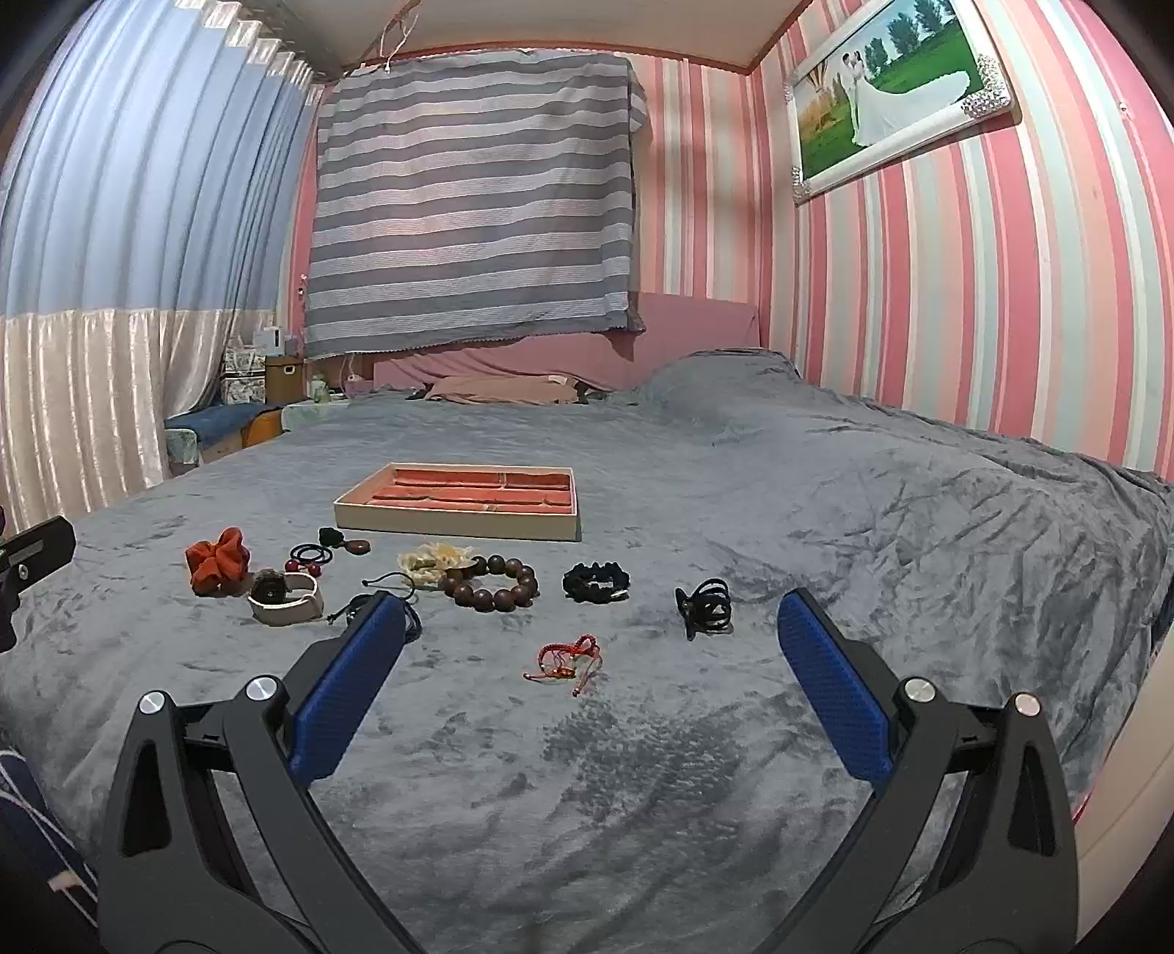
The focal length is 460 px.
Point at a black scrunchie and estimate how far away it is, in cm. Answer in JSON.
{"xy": [596, 581], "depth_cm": 46.3}
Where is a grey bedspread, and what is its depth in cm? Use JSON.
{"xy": [660, 770], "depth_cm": 22.9}
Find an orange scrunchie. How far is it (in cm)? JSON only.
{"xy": [217, 561], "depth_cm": 34.4}
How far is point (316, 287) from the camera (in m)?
1.980
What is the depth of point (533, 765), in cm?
22.8
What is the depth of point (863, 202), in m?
1.251
